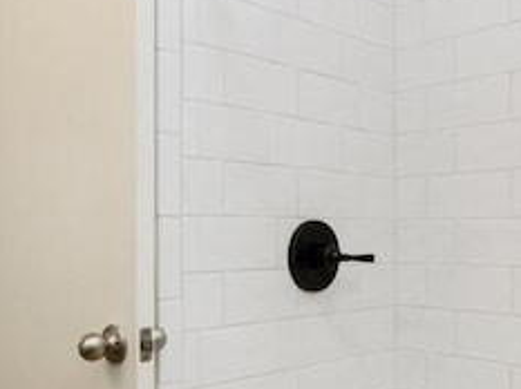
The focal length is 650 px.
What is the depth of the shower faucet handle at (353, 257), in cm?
147.4
